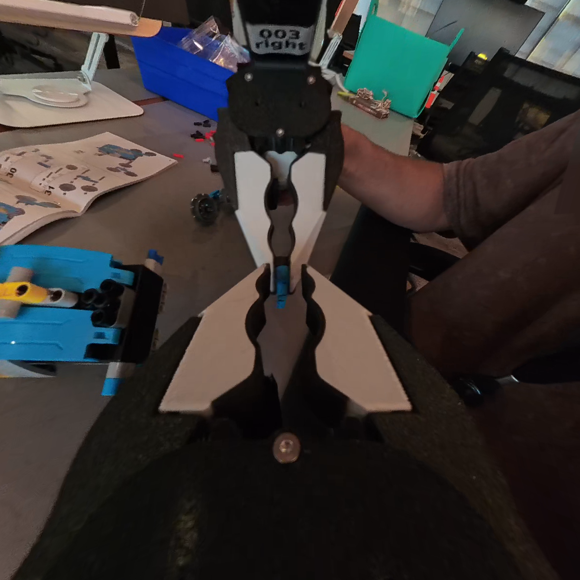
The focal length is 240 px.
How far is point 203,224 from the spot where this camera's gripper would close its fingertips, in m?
0.224

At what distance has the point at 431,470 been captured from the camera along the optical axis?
4.8 centimetres

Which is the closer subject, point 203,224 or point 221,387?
point 221,387

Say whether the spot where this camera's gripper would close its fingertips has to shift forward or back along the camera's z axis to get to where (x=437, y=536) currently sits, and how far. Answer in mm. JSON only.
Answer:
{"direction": "back", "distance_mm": 112}

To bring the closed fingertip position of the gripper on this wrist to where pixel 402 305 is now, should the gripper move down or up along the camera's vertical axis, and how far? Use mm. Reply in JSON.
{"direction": "down", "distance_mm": 34}

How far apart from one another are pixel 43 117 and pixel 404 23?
696.1cm

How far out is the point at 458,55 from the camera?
4.367 m

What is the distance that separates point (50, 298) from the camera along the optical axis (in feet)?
0.370

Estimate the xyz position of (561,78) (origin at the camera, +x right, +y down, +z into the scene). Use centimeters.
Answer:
(104.0, -80.7, 93.1)

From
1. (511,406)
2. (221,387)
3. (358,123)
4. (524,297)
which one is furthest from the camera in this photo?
(358,123)

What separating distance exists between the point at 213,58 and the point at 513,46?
21.237 ft

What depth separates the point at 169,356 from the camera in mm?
77

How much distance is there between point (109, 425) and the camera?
0.194 feet

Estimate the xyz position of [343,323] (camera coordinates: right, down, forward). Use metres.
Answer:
(0.020, 0.012, 0.091)

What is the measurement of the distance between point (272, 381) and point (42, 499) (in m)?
0.157

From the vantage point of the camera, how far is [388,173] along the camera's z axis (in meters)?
0.317

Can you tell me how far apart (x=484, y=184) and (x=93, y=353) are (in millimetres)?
432

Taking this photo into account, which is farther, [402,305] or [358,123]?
[358,123]

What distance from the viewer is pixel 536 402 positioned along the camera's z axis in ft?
0.668

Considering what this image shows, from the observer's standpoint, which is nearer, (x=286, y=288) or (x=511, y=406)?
(x=286, y=288)

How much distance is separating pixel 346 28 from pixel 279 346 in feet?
15.866

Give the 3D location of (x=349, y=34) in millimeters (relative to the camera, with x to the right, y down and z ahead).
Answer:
(823, -3546, 3375)

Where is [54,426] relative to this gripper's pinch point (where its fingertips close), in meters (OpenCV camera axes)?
(-0.160, 0.107, 0.012)

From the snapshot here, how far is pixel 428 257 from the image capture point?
424 millimetres

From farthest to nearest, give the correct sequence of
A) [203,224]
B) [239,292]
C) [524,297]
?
1. [203,224]
2. [524,297]
3. [239,292]

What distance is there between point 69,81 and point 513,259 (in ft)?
2.601

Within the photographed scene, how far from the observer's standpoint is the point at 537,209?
262mm
